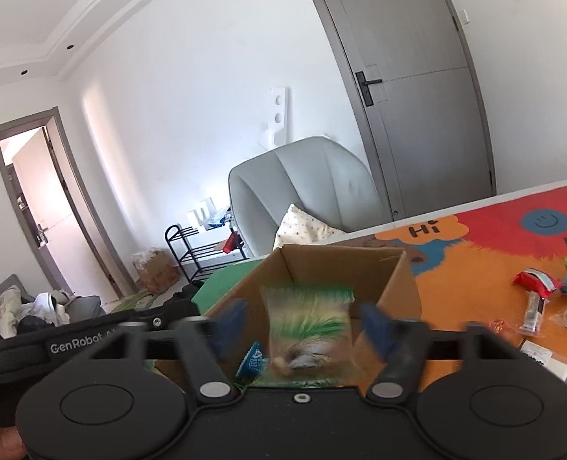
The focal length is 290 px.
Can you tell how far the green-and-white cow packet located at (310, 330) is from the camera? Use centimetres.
Maybe 12.4 centimetres.
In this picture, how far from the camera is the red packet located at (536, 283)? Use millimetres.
Around 223 millimetres.
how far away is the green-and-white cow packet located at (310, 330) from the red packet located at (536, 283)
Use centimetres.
27.5 centimetres
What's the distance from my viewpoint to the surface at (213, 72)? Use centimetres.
The camera is 181.2 centimetres from the surface at (213, 72).
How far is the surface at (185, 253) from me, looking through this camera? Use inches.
Maybe 97.2 inches.
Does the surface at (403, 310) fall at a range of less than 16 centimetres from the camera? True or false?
False
